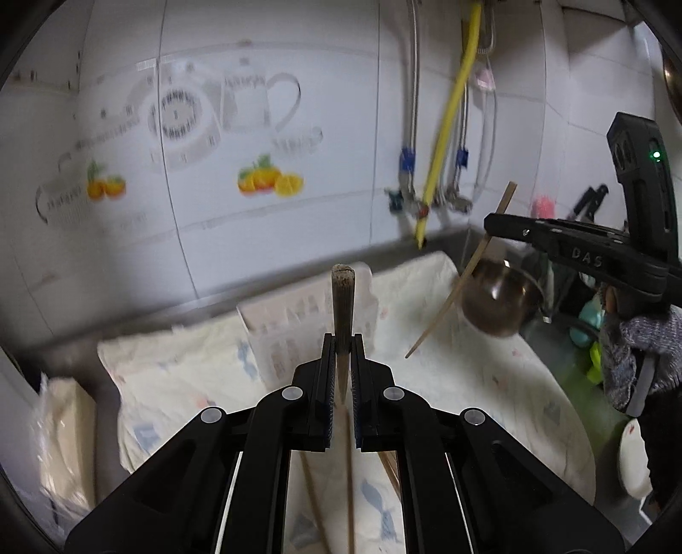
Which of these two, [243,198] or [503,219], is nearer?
[503,219]

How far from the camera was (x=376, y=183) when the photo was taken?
1.463 feet

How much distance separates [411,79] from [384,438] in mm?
453

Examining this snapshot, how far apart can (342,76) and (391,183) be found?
0.218 m

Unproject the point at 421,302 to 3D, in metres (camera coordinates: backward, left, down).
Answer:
(-0.544, -0.166, 0.059)

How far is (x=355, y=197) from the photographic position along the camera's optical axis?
1.450ft

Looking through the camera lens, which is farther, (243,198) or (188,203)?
(243,198)

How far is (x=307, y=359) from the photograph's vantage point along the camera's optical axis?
33.7cm

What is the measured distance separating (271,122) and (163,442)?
479mm

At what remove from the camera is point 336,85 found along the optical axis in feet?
1.046

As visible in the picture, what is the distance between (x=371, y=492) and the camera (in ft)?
0.774

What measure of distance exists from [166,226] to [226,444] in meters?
0.344

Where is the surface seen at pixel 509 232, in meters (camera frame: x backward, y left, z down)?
(-0.172, -0.128, -0.033)

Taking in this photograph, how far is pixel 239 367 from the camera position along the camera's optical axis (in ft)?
1.282

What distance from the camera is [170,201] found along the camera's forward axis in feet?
0.950

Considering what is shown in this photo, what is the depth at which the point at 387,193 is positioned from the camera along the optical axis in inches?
18.52

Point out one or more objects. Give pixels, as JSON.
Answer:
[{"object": "brown wooden chopstick", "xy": [343, 298]}]
